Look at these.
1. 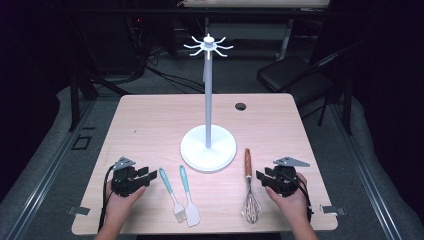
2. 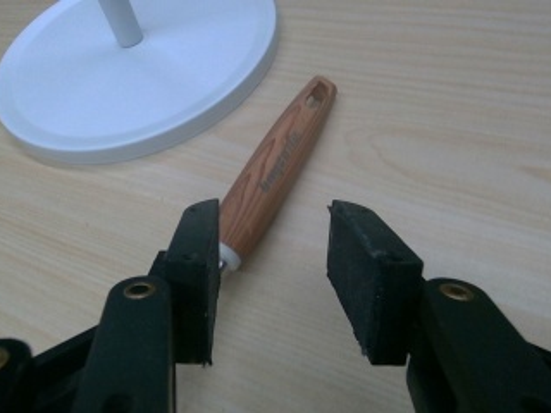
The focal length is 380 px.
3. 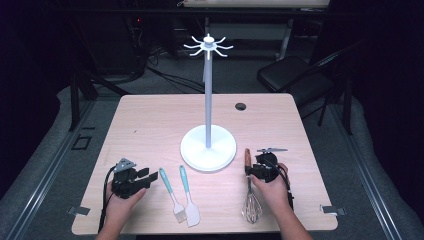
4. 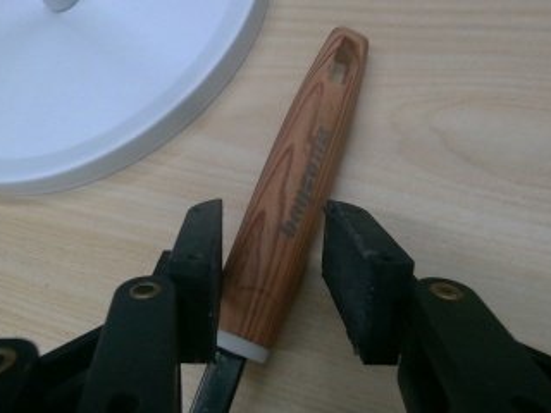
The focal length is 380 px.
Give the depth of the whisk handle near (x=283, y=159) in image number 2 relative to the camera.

179 mm

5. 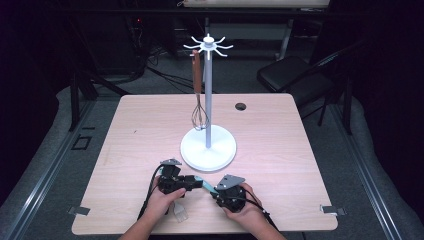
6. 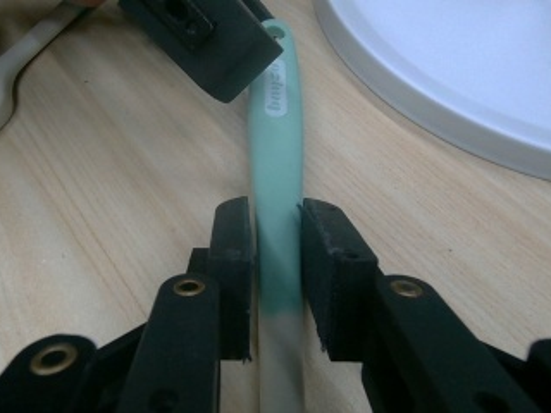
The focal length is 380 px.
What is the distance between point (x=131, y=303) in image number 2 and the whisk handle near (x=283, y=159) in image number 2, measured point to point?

125 mm

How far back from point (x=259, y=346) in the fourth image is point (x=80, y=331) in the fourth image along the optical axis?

29 mm

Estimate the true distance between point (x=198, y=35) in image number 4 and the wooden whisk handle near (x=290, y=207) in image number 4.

92 mm

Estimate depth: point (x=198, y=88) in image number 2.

223 mm

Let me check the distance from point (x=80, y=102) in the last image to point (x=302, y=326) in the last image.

116 mm

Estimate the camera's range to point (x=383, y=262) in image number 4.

72 mm

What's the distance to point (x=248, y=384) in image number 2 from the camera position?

147 mm

